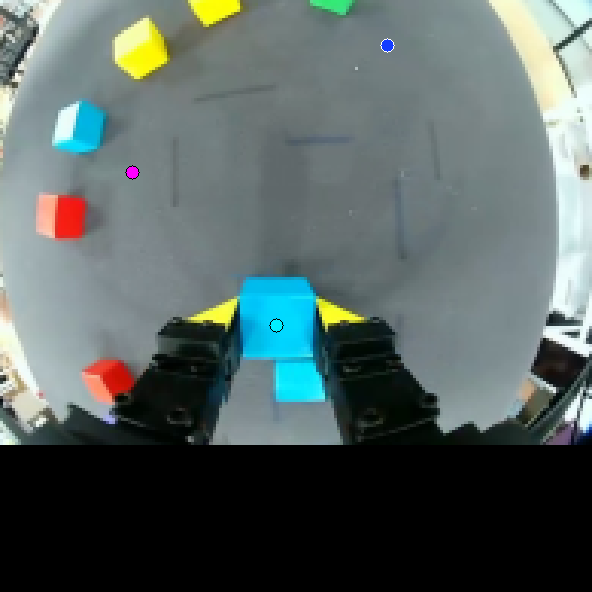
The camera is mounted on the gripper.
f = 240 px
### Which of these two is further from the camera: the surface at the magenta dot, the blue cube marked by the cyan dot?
the surface at the magenta dot

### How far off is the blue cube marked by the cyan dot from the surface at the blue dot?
about 18.2 cm

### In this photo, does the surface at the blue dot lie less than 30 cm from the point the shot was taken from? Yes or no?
yes

